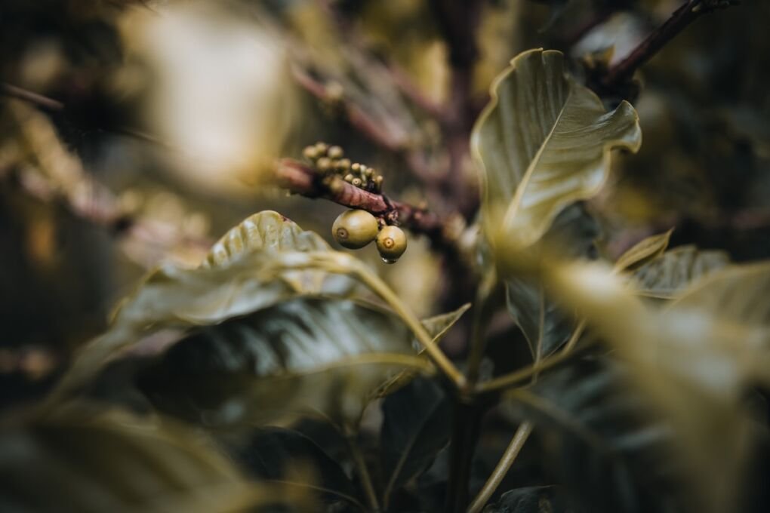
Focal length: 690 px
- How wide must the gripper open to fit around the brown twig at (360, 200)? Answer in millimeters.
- Around 6 millimeters across.
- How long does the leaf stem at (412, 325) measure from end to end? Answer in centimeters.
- That's around 4.5 centimeters.
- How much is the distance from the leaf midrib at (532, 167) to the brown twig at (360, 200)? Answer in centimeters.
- roughly 5.3 centimeters
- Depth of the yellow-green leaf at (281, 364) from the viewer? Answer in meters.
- 0.193 meters or so.
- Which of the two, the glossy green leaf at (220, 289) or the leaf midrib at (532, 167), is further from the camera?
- The leaf midrib is further away.
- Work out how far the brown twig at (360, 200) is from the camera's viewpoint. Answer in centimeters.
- I'd say 21.4 centimeters.
